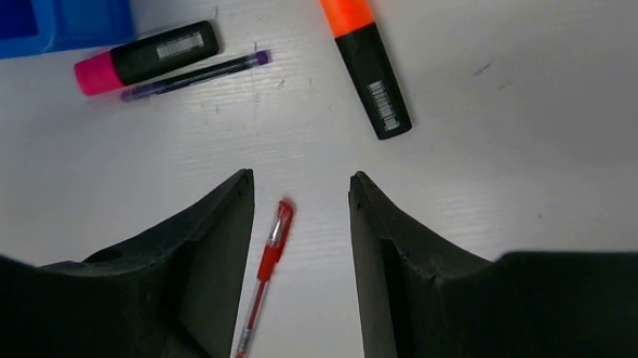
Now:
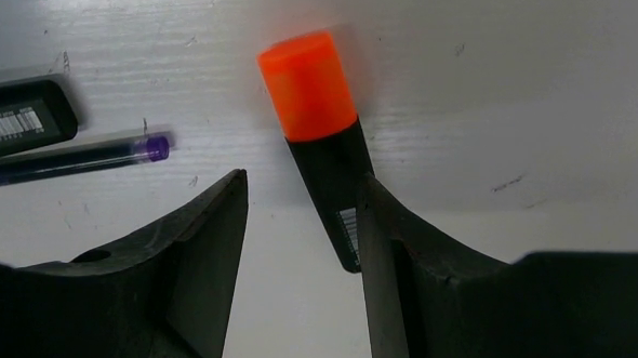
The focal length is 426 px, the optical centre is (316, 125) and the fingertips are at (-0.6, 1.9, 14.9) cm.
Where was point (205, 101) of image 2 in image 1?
[289, 27]
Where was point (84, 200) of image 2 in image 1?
[217, 102]
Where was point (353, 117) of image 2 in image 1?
[371, 20]
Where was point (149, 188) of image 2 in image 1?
[255, 91]
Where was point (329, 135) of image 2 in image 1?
[357, 29]
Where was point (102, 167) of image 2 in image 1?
[230, 71]
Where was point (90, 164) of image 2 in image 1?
[224, 70]
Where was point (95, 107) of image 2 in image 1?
[229, 36]
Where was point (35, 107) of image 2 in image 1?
[200, 31]
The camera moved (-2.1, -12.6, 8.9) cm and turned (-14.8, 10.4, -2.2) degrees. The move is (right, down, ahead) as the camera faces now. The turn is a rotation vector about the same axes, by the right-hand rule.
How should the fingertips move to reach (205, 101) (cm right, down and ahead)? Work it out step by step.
In image 1: (289, 27)
Lens distortion: small
With the camera's turn undone = (289, 27) rotated by (14.8, -10.4, 2.2) degrees = (209, -107)
Shift in y = -107 - 101 = -208 px
Pixels from centre = -107 - 125 = -232 px
Depth = (focal length · move down - pixels from centre · move ahead) / shift = (426 · (-12.6) - (-232) · 8.9) / (-208) = (-5367.6 - (-2064.8)) / (-208) = -3302.8 / (-208) = 15.9 cm
Right of the camera = (x - centre x) · depth / focal length = (205 - 316) · 15.9 / 426 = -4.1 cm
Down from the camera = (y - centre y) · depth / focal length = (101 - 125) · 15.9 / 426 = -0.9 cm
From the fingertips = (right, down, depth) - fingertips = (-4.1, -0.9, 15.9) - (-0.6, 1.9, 14.9) = (-3.5, -2.8, 1.0) cm
Between the fingers? no
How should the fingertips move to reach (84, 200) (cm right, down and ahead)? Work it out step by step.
In image 1: (217, 102)
Lens distortion: small
With the camera's turn undone = (217, 102) rotated by (14.8, -10.4, 2.2) degrees = (126, -24)
Shift in y = -24 - 200 = -224 px
Pixels from centre = -24 - 125 = -149 px
Depth = (focal length · move down - pixels from centre · move ahead) / shift = (426 · (-12.6) - (-149) · 8.9) / (-224) = (-5367.6 - (-1326.1)) / (-224) = -4041.5 / (-224) = 18.0 cm
Right of the camera = (x - centre x) · depth / focal length = (84 - 316) · 18.0 / 426 = -9.8 cm
Down from the camera = (y - centre y) · depth / focal length = (200 - 125) · 18.0 / 426 = 3.2 cm
From the fingertips = (right, down, depth) - fingertips = (-9.8, 3.2, 18.0) - (-0.6, 1.9, 14.9) = (-9.2, 1.3, 3.1) cm
Between the fingers? no
